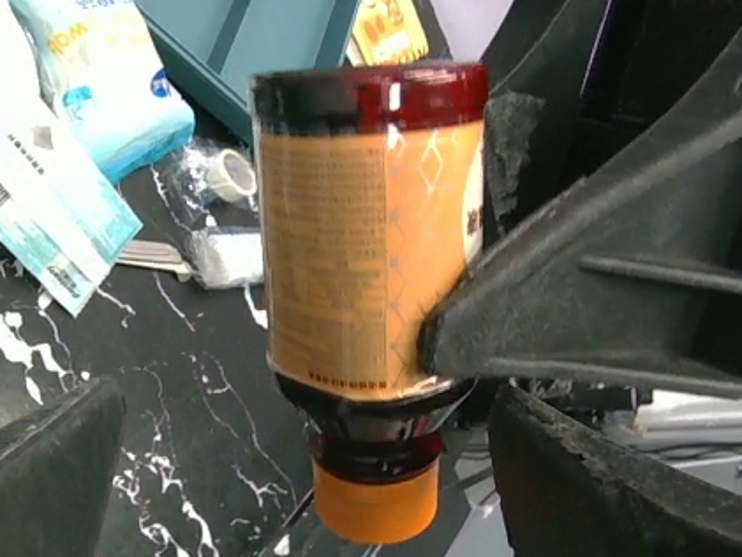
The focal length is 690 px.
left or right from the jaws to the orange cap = Right
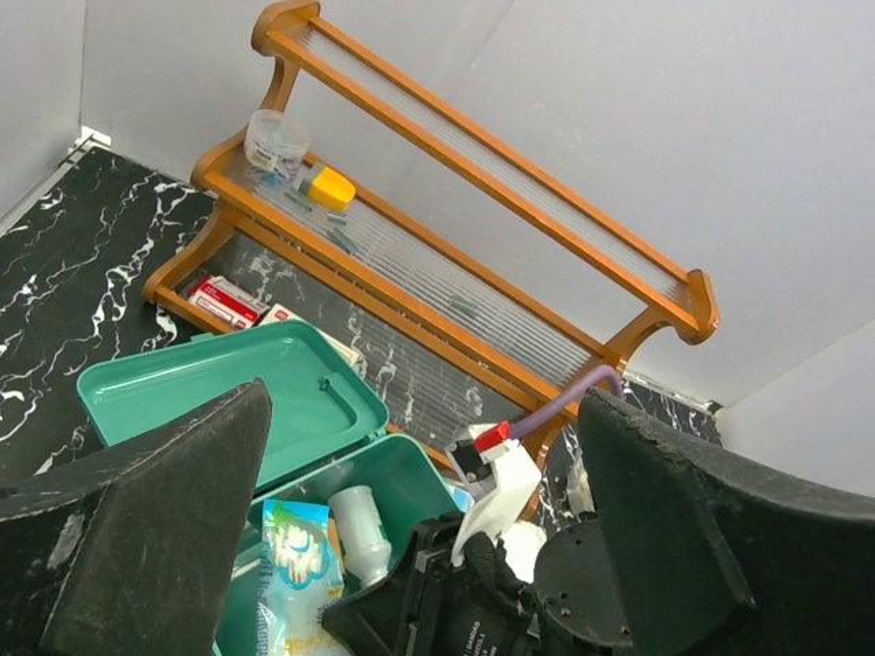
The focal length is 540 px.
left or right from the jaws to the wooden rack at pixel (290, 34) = Left
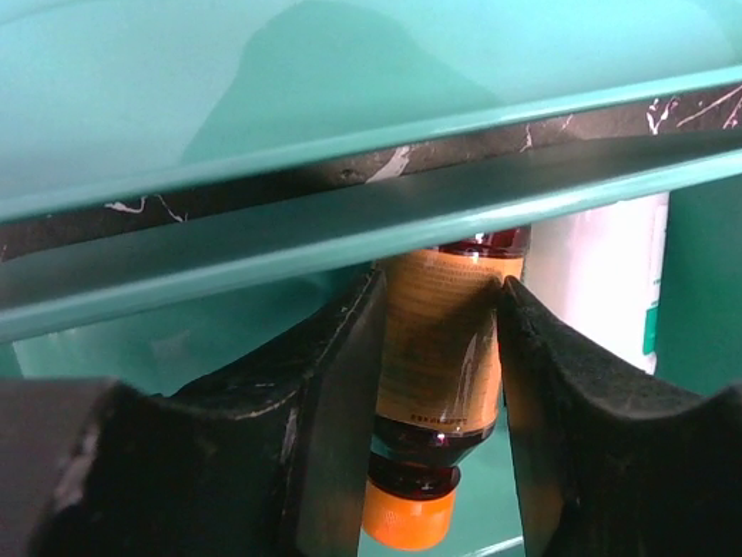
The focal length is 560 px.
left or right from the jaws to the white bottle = Right
